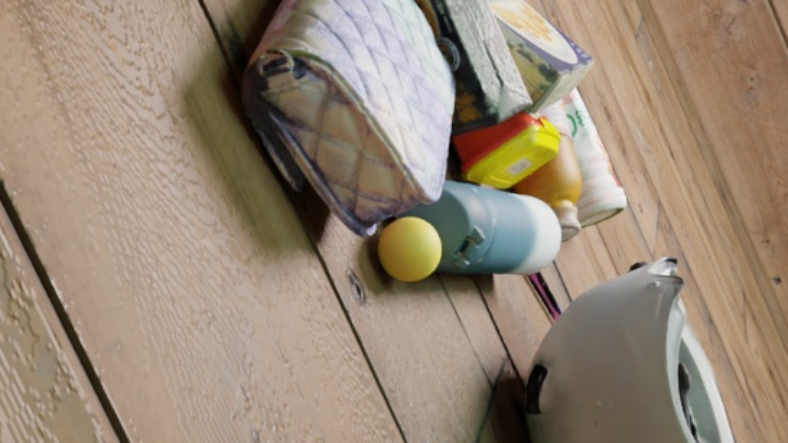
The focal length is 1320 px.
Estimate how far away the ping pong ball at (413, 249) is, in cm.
83.7
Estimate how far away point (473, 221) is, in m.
0.923
